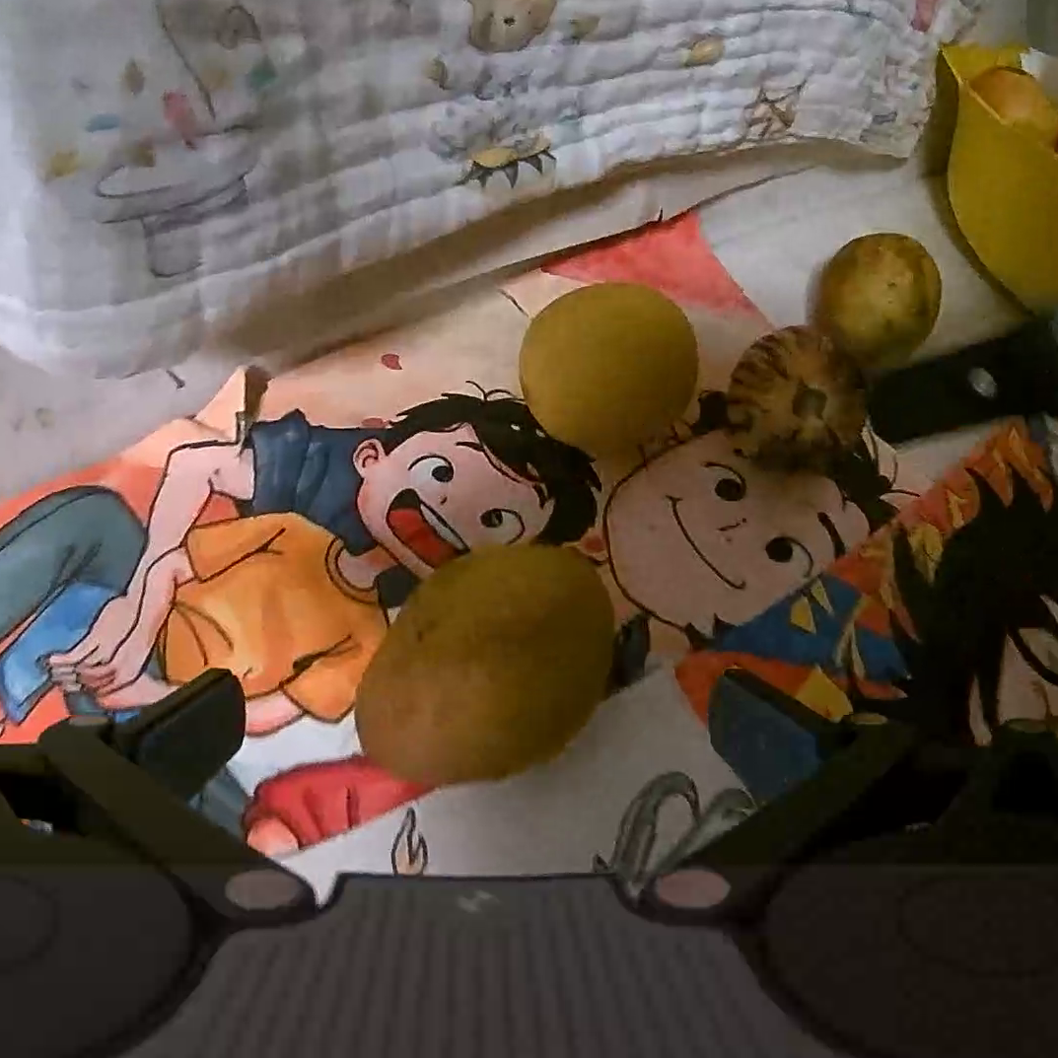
Query: Would the brownish oval fruit at pixel [796, 396] be cut away before the middle if you cropped the photo bit by bit from its left side?
Result: no
Query: Would light from a torch held at the brownish oval fruit at pixel [796, 396] have to travel right or left across the picture to reach the round yellow fruit at pixel [495, 663]?
Result: left
